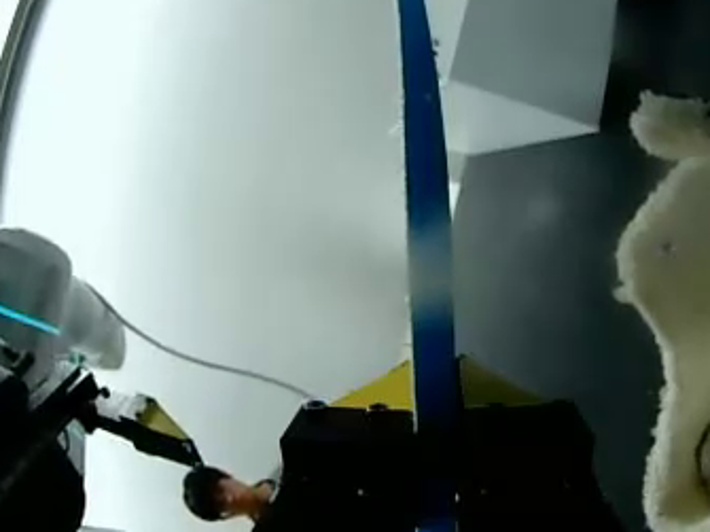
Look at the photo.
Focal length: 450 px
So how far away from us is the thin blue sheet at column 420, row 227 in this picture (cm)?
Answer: 9.0 centimetres.
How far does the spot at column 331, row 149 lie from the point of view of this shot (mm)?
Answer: 1536 millimetres.
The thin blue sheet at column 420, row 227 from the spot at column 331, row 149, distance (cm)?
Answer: 150.3 centimetres.
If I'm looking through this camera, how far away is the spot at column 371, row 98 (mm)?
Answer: 1500 millimetres.
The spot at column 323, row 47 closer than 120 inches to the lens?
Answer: Yes.
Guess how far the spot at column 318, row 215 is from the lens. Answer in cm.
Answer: 158.2 centimetres.
